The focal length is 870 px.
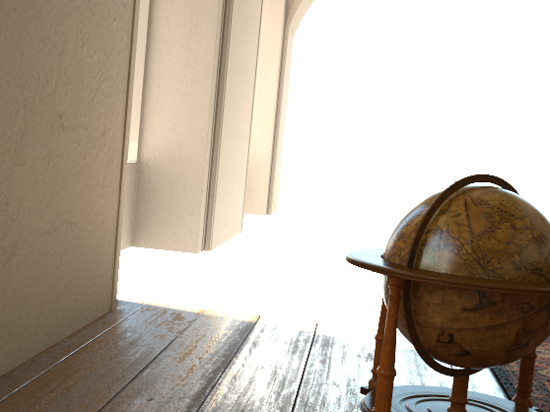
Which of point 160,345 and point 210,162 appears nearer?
point 160,345

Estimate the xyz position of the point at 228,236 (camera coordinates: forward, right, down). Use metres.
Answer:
(13.64, -0.73, 0.47)

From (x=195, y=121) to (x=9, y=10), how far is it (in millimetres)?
6813

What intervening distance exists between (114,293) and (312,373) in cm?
254

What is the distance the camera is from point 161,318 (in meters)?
7.16

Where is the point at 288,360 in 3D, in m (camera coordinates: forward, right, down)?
(6.15, 0.09, 1.09)

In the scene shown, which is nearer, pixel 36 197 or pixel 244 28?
pixel 36 197

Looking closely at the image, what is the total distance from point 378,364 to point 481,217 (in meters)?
1.19

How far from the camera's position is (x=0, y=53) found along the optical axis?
468cm

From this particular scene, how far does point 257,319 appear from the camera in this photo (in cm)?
754

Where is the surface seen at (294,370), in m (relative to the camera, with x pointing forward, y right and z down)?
(5.89, 0.13, 1.11)

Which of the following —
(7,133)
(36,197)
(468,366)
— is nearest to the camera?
(468,366)

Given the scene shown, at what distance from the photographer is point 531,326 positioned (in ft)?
13.1

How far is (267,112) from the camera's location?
1933 centimetres

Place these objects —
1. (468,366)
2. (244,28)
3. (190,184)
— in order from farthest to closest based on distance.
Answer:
(244,28)
(190,184)
(468,366)

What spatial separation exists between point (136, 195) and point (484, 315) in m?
8.25

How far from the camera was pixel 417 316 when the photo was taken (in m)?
4.09

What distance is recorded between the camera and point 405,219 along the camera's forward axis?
4.28 m

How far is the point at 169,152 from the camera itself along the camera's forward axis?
38.0 ft

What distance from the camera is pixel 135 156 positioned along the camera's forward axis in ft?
37.9

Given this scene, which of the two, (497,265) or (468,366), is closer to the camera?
(497,265)

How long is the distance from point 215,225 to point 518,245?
28.2 ft

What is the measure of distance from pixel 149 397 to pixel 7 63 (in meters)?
2.02
